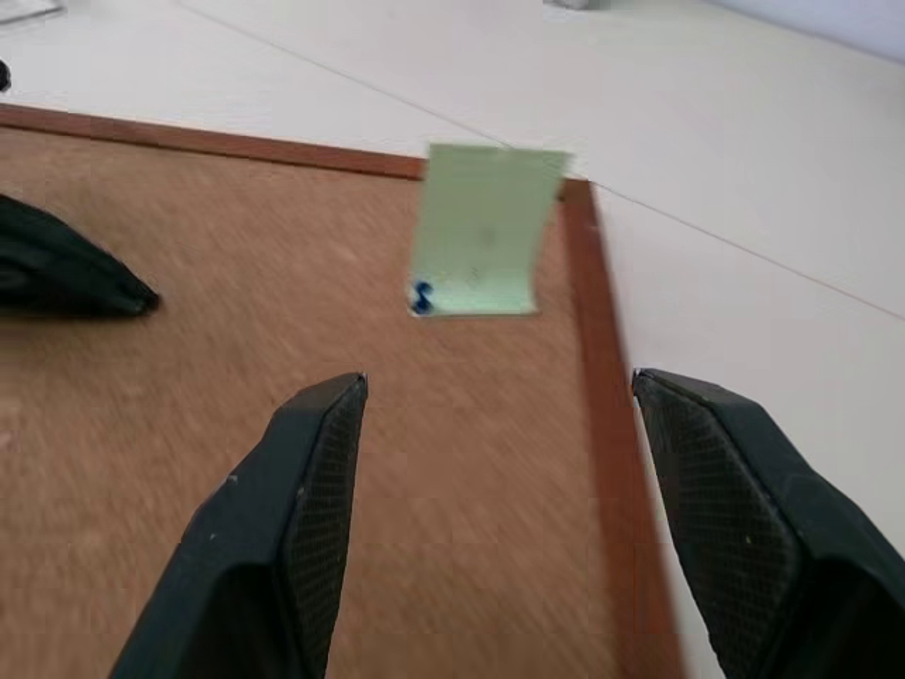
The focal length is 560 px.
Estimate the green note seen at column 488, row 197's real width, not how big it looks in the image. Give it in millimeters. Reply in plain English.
The width of the green note seen at column 488, row 197 is 48 mm.
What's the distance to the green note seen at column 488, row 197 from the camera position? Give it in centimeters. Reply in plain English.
The distance from the camera to the green note seen at column 488, row 197 is 20.0 cm.
